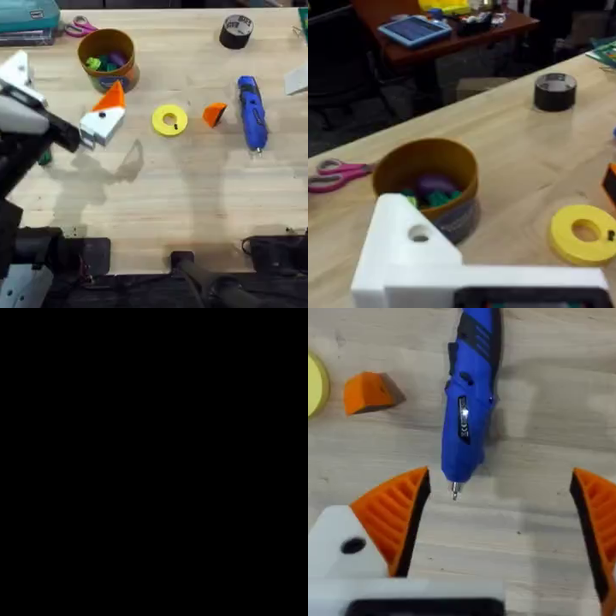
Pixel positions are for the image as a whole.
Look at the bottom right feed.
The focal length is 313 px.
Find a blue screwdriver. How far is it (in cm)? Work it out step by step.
Location: (470, 402)
Endpoints: (446, 401), (493, 405)
Size in pixels = sqrt((493 - 446)^2 + (405 - 401)^2) = 47 px
Real size: about 5.1 cm
Distance from the camera = focal length * real size / size in pixels = 313 * 5.1 / 47 = 34.0 cm
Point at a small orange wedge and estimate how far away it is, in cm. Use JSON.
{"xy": [369, 394], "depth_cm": 30.0}
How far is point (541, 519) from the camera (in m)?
0.397
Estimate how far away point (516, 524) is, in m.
0.398
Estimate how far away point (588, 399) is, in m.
0.366
